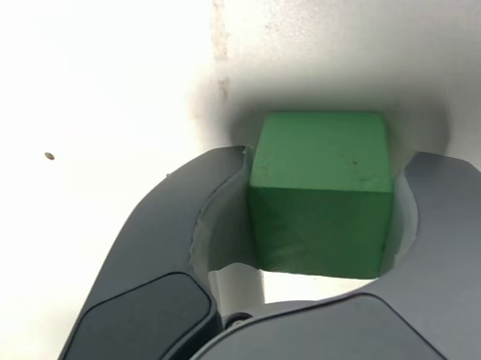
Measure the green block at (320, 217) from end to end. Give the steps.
Physical span: about 5.2 cm
Endpoints: (320, 113), (320, 274)
Span in pixels = 274 - 113 = 161 px
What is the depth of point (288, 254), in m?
0.117
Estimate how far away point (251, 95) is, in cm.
13.3
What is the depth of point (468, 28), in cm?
10.6
